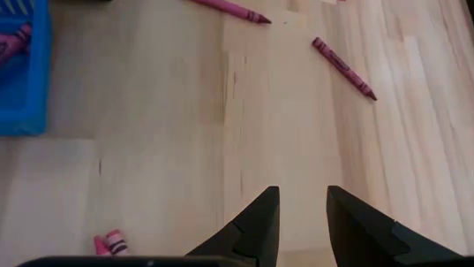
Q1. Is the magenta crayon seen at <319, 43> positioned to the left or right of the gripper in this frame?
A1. From what I can see, right.

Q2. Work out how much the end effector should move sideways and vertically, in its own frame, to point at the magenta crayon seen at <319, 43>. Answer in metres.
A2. It's 0.031m to the right and 0.051m up.

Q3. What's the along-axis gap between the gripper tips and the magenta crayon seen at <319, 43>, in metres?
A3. Roughly 0.227m.

